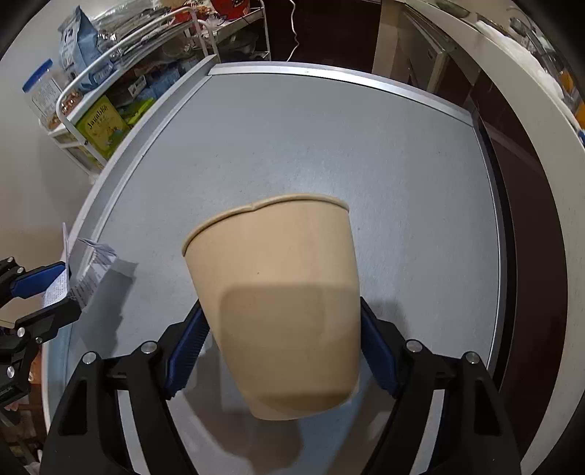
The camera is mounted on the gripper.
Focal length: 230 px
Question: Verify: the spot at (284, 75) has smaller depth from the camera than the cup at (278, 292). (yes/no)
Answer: no

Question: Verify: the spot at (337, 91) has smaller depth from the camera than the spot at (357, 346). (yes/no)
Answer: no

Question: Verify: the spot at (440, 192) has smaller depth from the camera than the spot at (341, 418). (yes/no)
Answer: no

